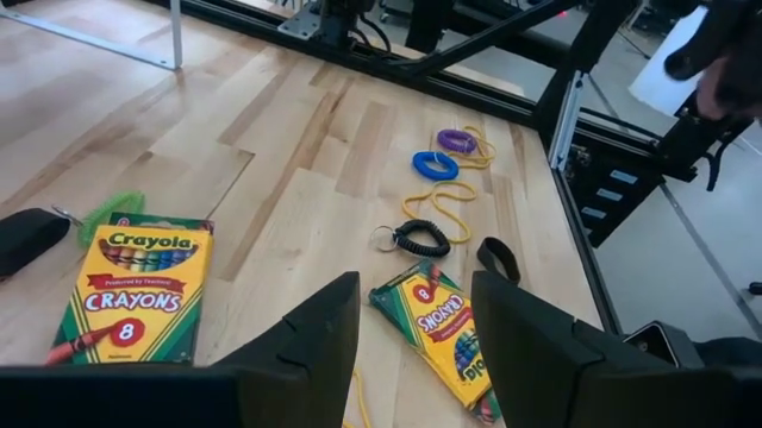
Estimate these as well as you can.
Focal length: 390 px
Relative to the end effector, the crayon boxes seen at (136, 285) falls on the left.
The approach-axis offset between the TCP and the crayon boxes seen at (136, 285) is 12 cm.
